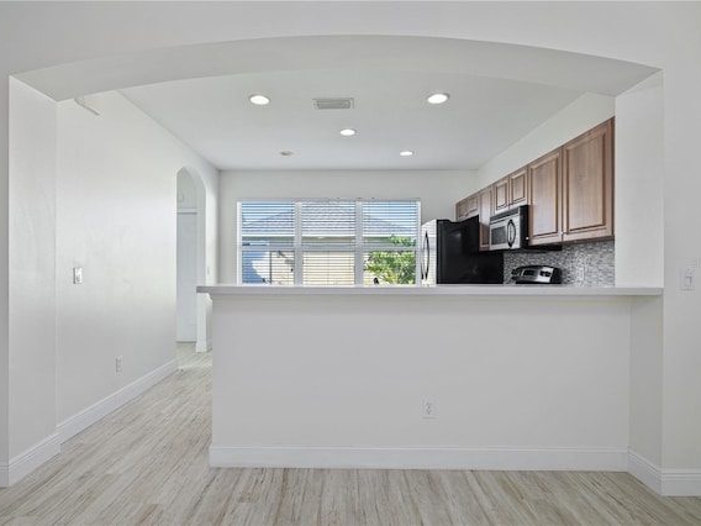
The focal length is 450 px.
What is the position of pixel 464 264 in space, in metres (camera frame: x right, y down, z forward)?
(1.30, 0.02, 5.14)

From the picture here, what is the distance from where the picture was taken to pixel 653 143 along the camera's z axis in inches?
89.6

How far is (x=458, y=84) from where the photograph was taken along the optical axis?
11.0ft

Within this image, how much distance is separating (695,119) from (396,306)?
1732 mm

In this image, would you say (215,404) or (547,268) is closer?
(215,404)

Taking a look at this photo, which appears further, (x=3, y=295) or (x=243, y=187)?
(x=243, y=187)

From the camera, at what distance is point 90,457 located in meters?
2.59

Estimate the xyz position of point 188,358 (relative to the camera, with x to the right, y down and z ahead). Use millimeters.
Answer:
(-1990, 1172, 5449)

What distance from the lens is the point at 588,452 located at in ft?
8.04

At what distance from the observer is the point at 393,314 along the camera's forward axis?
2.46 metres

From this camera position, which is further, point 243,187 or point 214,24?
point 243,187

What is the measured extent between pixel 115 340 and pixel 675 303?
3.71m

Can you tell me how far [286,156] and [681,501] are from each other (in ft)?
15.7

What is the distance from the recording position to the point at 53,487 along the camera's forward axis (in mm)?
2228

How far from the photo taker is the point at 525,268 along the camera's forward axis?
439cm

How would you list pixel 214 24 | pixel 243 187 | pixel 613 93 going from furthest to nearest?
1. pixel 243 187
2. pixel 613 93
3. pixel 214 24

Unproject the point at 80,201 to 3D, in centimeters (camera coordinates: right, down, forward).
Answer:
(-187, -42, 307)

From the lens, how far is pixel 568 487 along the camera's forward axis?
2275 mm

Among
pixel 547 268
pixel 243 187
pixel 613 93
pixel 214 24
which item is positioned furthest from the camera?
pixel 243 187

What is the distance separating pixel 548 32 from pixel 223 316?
217cm

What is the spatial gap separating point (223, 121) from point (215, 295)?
235 cm

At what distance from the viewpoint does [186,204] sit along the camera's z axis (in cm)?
654

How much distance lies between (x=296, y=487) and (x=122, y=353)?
84.7 inches
